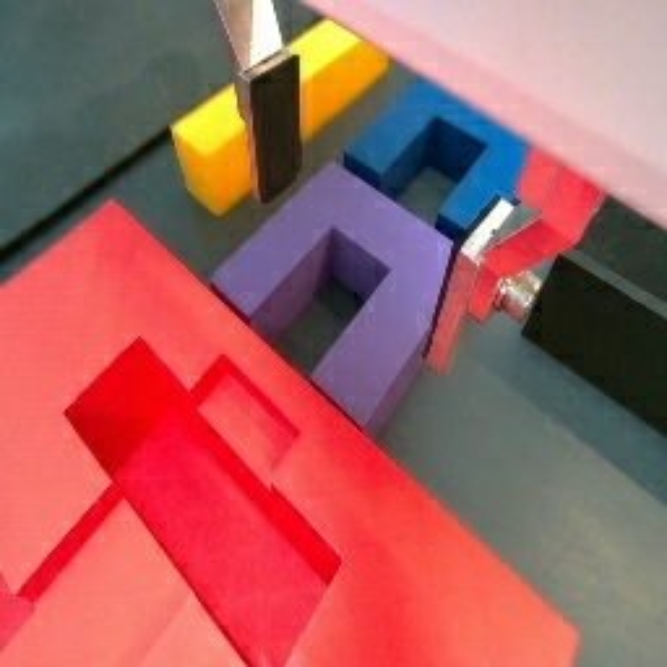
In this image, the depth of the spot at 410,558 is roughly 125 mm.
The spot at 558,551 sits 177 mm from the camera.
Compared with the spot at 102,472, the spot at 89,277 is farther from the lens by 40 mm.
